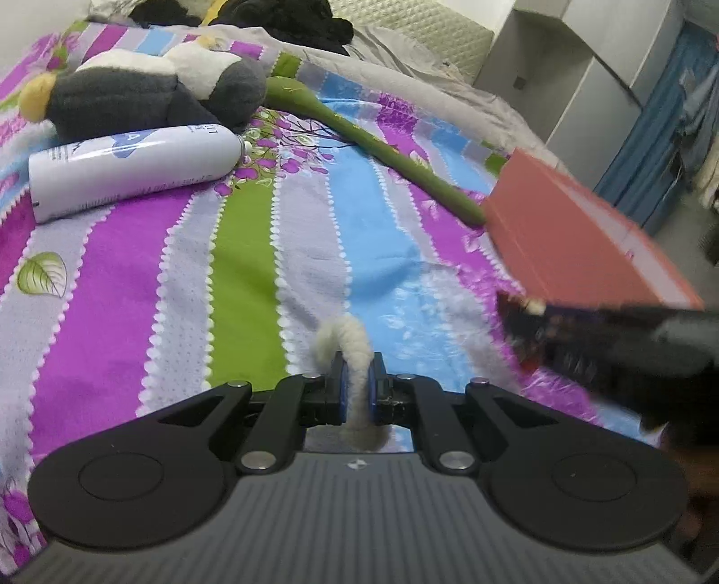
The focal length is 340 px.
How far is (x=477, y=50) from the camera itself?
165.4cm

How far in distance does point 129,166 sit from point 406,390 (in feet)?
0.89

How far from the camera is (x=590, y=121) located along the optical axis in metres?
1.63

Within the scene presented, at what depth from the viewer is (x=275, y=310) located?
0.22 m

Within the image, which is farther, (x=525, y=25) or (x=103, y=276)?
(x=525, y=25)

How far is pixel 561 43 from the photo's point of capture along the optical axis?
148.2 cm

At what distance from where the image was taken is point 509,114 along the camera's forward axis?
3.734 feet

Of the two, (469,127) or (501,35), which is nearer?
(469,127)

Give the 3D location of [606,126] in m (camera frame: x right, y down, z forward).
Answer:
(1.704, -1.079, 1.660)

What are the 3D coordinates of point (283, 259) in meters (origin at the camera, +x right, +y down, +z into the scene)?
(-0.057, -0.018, 0.250)

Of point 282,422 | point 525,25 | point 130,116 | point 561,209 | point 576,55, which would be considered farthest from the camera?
point 525,25

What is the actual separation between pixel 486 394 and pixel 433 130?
0.64m

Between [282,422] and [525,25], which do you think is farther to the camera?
[525,25]

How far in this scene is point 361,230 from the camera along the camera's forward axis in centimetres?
32.1

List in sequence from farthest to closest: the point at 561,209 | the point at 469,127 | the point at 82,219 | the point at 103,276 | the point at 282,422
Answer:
the point at 469,127 → the point at 561,209 → the point at 82,219 → the point at 103,276 → the point at 282,422

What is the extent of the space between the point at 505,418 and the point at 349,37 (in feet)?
3.94

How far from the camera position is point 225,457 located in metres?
0.07

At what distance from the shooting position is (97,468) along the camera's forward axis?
43 mm

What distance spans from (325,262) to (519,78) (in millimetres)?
2399

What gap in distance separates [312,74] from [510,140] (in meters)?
0.57

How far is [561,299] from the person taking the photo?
11.48 inches

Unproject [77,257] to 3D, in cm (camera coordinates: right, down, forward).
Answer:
(-19.7, -1.8, 17.4)

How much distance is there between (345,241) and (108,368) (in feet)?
0.72
